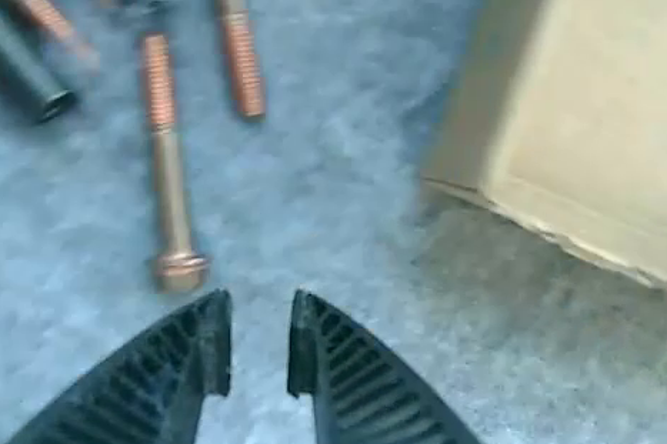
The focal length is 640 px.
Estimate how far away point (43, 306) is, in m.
0.19
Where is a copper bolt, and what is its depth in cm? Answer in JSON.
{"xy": [182, 269], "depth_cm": 18.0}
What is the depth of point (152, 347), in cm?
10.9
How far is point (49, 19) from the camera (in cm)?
18.1
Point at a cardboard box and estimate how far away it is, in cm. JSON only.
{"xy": [579, 133], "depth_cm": 19.7}
